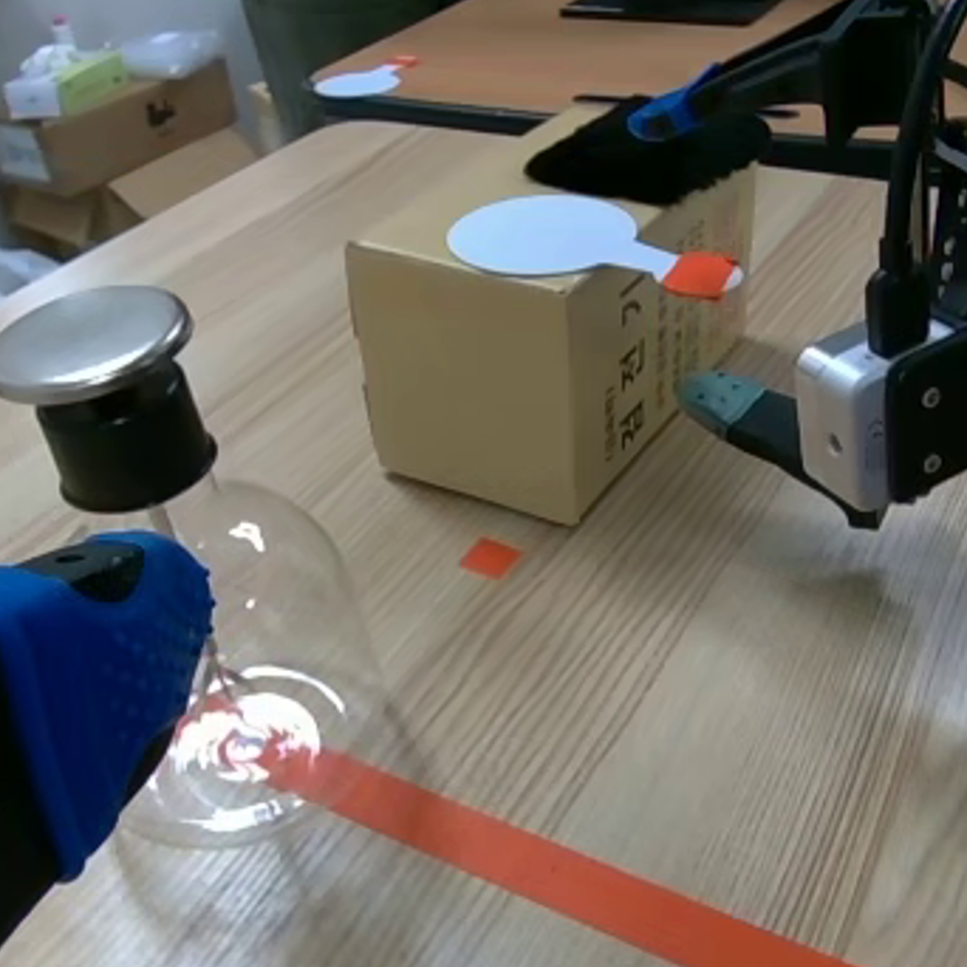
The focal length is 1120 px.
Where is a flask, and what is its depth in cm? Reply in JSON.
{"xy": [289, 688], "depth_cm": 31.9}
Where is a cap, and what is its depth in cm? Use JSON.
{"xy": [89, 357], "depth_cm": 25.8}
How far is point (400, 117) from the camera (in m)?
0.879
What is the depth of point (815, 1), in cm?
104.3
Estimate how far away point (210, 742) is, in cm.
31.5
